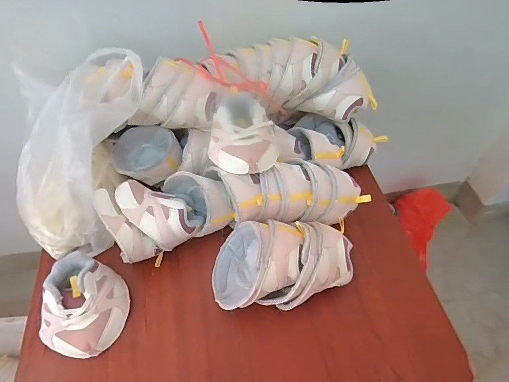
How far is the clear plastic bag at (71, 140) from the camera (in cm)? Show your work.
Edge pixels: (93, 52), (96, 254)
True size ≈ 29.9 cm
Apparent size = √((96 − 93)² + (254 − 52)²) = 202 px
Focal length ≈ 340 px
Distance = focal length × true size / apparent size = 340 × 29.9 / 202 = 50.3 cm
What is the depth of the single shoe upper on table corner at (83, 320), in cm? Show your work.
Edge pixels: (78, 250), (78, 358)
True size ≈ 14.7 cm
Apparent size = 358 − 250 = 108 px
Distance = focal length × true size / apparent size = 340 × 14.7 / 108 = 46.3 cm
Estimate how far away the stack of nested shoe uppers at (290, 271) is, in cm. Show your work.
Edge pixels: (213, 266), (352, 268)
True size ≈ 19.4 cm
Apparent size = √((352 − 213)² + (268 − 266)²) = 139 px
Distance = focal length × true size / apparent size = 340 × 19.4 / 139 = 47.5 cm
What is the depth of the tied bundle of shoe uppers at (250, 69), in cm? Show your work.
Edge pixels: (143, 81), (373, 92)
True size ≈ 38.0 cm
Apparent size = √((373 − 143)² + (92 − 81)²) = 230 px
Distance = focal length × true size / apparent size = 340 × 38.0 / 230 = 56.2 cm
